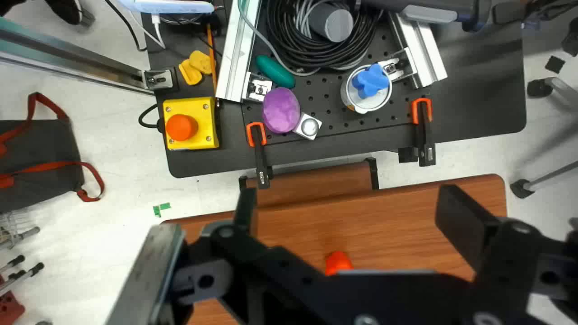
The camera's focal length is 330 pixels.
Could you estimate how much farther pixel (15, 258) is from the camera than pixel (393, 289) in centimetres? 125.5
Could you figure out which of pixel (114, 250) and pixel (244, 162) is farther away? pixel (114, 250)
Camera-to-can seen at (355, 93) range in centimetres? 48.4
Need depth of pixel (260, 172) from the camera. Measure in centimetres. 51.8
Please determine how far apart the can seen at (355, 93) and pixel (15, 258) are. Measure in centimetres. 155.9
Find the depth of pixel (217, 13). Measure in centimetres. 51.6
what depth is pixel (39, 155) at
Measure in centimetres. 116.2
